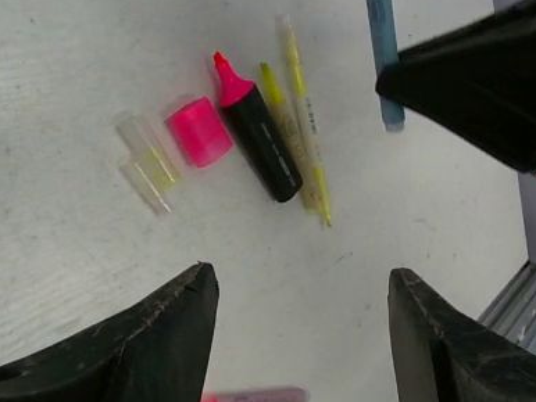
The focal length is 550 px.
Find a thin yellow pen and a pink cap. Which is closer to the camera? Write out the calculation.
Thin yellow pen: pixel (279, 110), depth: about 34.2 cm
Pink cap: pixel (196, 126), depth: about 28.9 cm
Comparison: 28.9 < 34.2
Closer to the camera: pink cap
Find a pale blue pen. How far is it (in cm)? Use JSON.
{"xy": [388, 53], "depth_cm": 24.6}
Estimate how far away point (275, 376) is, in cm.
35.4
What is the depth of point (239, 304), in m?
0.33
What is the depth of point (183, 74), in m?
0.30
